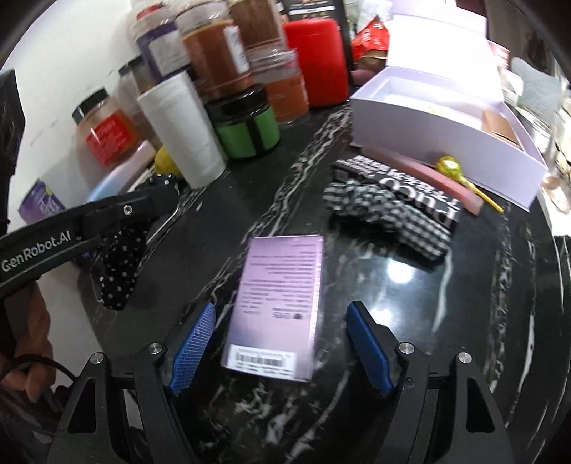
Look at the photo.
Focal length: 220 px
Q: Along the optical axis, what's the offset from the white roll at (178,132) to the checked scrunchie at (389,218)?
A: -5 centimeters
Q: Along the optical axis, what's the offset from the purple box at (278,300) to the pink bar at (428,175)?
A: 3 centimeters
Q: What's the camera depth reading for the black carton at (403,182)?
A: 15 centimeters
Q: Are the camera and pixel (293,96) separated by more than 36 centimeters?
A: no
